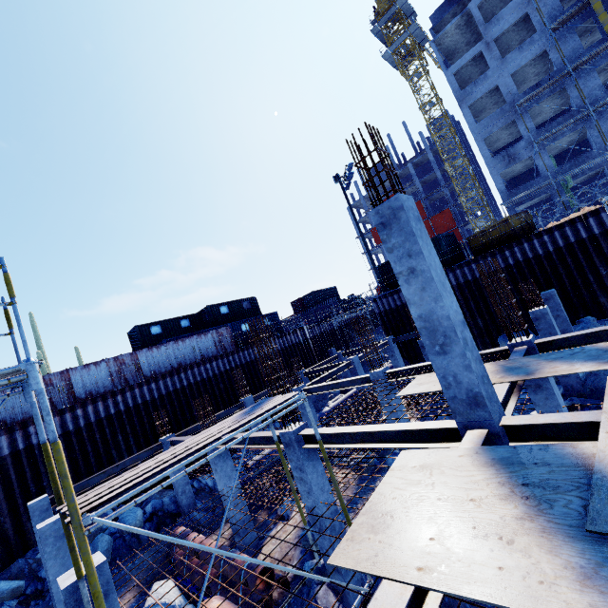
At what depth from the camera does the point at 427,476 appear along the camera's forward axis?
13.8ft

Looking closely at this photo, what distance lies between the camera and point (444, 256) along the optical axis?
2231 centimetres

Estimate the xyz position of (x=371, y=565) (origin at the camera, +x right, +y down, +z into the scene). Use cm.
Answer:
(69, 265, 307)

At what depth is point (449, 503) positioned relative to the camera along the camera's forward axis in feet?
11.6

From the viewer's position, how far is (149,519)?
14.8m

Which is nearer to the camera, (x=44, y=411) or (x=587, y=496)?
(x=587, y=496)

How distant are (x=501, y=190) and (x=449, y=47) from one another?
60.7 ft

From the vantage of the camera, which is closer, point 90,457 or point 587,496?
point 587,496

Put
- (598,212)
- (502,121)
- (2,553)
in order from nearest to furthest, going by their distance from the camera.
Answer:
(2,553) < (598,212) < (502,121)

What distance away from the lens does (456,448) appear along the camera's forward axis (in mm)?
4621

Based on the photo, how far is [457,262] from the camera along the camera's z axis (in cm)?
2275

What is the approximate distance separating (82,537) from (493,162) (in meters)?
39.7

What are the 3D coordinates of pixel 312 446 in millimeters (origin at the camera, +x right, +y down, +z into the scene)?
(214, 3759, 8047)

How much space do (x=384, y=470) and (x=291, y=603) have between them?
20.9 ft

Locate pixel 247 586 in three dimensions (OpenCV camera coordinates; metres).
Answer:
(-1.65, 8.25, 8.88)

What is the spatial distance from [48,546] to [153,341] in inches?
834

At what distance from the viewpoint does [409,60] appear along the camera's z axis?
4769cm

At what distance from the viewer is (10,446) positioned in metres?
14.8

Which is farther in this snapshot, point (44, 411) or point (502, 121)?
point (502, 121)

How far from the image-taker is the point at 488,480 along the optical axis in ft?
12.1

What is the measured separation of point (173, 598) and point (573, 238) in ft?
79.8

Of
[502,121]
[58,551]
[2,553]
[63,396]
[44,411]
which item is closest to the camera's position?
[44,411]

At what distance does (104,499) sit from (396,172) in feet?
22.3
